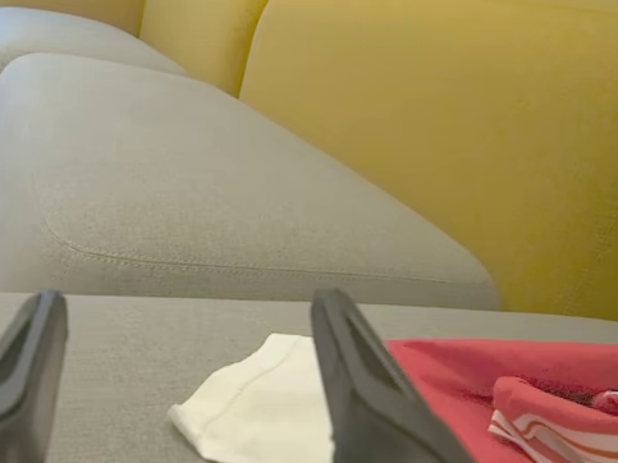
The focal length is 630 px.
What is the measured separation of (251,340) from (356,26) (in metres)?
0.977

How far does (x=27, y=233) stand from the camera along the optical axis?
568 mm

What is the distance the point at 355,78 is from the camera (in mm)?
1199

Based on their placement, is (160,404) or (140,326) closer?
(160,404)

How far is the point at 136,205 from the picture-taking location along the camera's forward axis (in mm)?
605

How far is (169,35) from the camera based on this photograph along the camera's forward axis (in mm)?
2192

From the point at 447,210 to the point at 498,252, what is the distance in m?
0.116

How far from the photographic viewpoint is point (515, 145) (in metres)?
0.863

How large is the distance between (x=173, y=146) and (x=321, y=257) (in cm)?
27.9

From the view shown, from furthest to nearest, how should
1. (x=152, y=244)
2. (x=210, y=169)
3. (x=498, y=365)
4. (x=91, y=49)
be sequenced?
(x=91, y=49) → (x=210, y=169) → (x=152, y=244) → (x=498, y=365)

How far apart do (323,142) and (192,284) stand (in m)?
0.746

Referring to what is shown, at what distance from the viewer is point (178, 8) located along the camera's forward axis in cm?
215.3

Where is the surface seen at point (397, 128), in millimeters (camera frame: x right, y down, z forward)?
(138, -167, 1073)

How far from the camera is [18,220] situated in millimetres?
597

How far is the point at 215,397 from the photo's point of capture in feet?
0.958

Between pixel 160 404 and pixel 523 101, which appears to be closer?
pixel 160 404

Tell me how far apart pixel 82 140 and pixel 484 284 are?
51.8cm

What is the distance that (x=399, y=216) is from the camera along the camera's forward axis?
0.851 metres

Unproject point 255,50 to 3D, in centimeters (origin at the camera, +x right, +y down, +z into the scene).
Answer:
(-13.9, -46.1, 161.7)

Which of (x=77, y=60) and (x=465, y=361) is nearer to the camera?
(x=465, y=361)

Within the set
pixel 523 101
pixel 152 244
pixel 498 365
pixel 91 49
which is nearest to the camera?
pixel 498 365

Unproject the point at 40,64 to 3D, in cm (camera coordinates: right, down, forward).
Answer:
(-55.1, -35.0, 123.0)

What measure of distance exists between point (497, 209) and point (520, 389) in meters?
0.575
